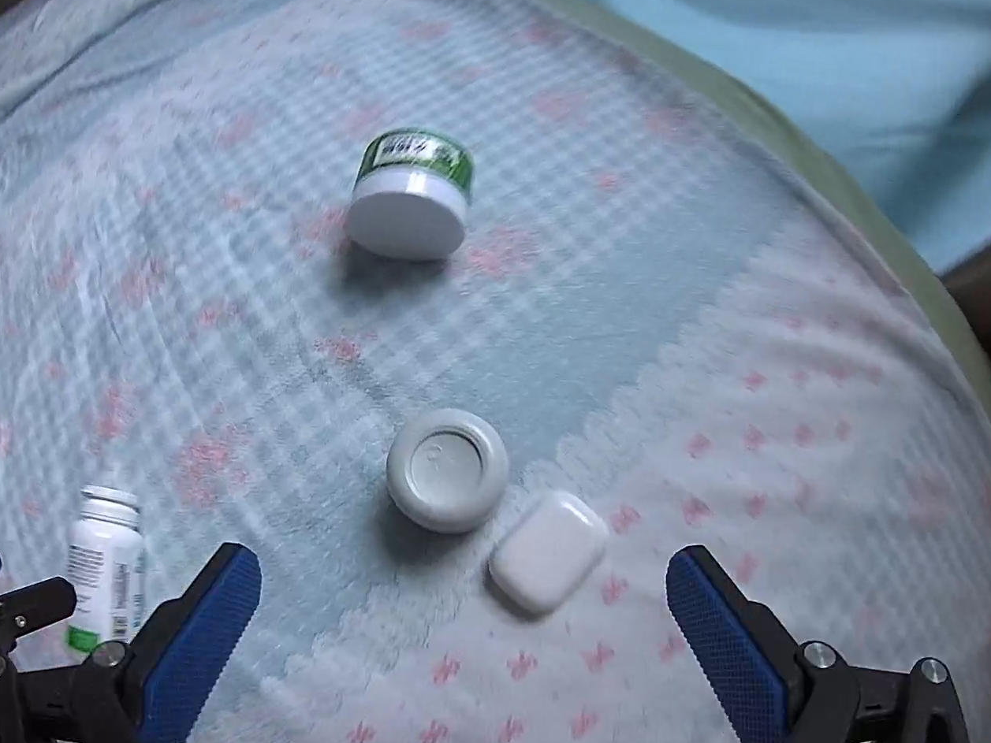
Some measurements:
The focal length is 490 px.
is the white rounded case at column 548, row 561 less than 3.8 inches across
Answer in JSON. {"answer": true}
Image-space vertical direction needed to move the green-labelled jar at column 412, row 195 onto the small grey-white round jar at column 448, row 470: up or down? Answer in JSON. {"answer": "down"}
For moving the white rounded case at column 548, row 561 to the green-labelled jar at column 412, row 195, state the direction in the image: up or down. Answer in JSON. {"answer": "up"}
